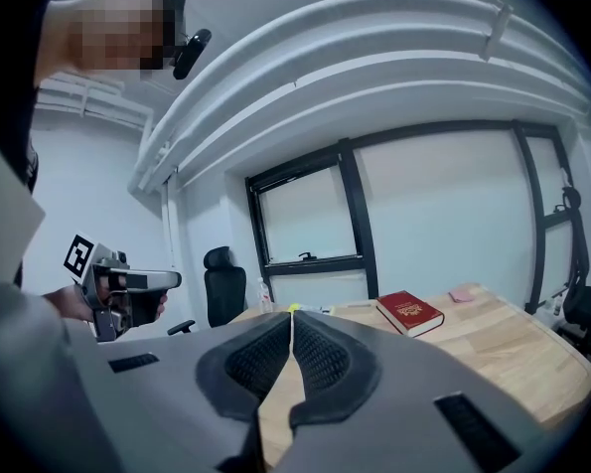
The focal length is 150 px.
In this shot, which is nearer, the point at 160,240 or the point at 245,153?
the point at 245,153

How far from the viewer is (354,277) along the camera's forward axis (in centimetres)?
110.7

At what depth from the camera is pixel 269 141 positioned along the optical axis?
0.94 m

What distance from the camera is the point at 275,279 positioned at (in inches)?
54.81

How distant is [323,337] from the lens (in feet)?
0.24

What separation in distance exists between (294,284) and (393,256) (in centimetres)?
84.8

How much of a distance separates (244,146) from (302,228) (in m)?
0.81

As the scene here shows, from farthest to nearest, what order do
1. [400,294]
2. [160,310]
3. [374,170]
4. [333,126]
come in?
1. [374,170]
2. [333,126]
3. [400,294]
4. [160,310]

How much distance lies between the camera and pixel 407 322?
1.387 feet

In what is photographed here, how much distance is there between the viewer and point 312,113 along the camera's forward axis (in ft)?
2.64

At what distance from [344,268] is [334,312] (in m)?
0.45

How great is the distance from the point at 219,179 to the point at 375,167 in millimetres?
1264

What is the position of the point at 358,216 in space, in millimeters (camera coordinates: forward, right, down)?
(990, 433, -141)

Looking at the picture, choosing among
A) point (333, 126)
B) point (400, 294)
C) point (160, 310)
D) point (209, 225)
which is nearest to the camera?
point (160, 310)

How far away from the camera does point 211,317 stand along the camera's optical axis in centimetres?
107.3

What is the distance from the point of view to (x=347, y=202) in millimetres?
1097

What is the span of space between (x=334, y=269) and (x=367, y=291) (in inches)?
12.41

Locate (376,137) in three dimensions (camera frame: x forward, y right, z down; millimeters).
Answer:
(920, 608, -733)

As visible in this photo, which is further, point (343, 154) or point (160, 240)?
point (160, 240)

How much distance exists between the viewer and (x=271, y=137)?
93.5cm

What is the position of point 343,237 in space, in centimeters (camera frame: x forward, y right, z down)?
(113.0, 36.8, 1.1)

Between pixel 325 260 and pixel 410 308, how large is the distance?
0.72 metres

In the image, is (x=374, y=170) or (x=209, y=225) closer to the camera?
(x=374, y=170)
